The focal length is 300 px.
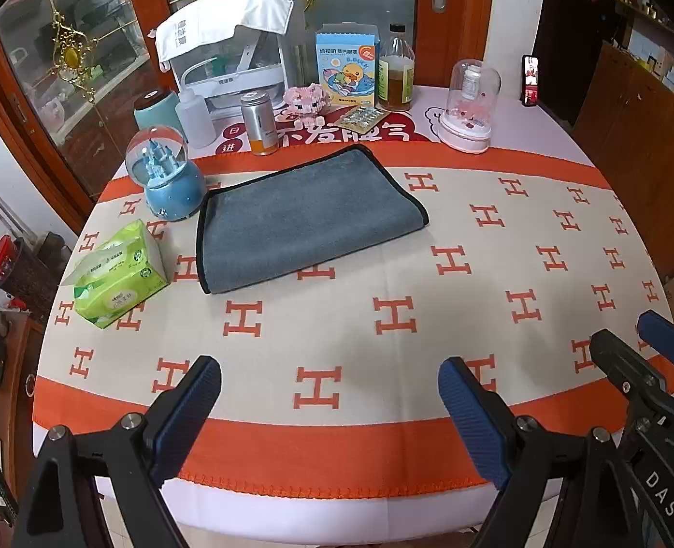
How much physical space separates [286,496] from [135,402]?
0.693ft

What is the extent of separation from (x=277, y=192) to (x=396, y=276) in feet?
0.700

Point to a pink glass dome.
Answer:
(470, 107)

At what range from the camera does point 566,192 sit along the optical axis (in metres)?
0.439

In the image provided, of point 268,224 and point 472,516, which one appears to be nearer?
point 472,516

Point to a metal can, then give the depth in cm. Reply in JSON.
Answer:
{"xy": [260, 123], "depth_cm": 44.3}

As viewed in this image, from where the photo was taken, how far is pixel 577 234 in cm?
38.4

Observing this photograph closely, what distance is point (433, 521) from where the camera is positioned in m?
0.207

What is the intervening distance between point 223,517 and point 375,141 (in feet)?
1.961

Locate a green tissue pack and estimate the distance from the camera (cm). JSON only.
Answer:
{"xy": [118, 273], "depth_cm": 30.2}

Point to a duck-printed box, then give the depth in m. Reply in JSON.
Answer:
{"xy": [346, 67], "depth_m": 0.512}

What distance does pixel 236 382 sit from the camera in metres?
0.293

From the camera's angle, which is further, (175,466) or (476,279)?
(476,279)

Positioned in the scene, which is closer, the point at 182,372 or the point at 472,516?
the point at 472,516

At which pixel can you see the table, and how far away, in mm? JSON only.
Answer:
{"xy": [569, 222], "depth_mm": 399}

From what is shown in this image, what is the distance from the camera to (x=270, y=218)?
39.6cm

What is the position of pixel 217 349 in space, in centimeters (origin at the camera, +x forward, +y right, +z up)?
(31.3, -13.6, -8.6)

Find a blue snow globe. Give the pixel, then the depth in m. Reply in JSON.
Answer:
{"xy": [165, 175], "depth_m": 0.368}

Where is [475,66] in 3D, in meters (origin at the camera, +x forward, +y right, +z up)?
(0.370, 0.235, 0.348)

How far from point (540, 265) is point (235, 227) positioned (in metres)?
0.439

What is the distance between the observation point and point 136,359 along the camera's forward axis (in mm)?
305

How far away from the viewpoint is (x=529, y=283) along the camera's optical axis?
34.3cm

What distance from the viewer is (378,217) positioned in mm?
375
